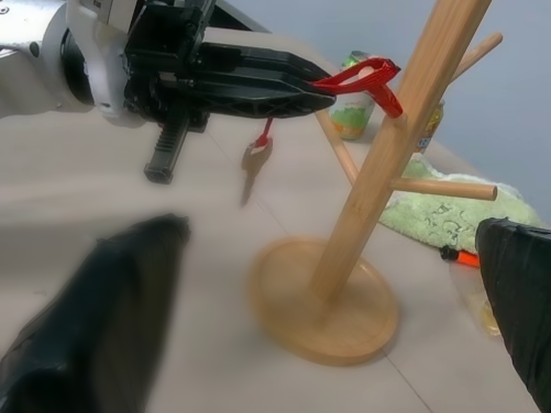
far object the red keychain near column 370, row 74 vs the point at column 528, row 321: The red keychain near column 370, row 74.
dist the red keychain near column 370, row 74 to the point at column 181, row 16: 0.09 m.
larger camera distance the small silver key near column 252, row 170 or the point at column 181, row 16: The small silver key near column 252, row 170.
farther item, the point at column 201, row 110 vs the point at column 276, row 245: The point at column 276, row 245.
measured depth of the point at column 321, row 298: 0.35 m.
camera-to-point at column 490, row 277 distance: 0.09 m.
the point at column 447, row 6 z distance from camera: 0.21 m.
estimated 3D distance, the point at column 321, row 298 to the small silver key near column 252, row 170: 0.13 m.
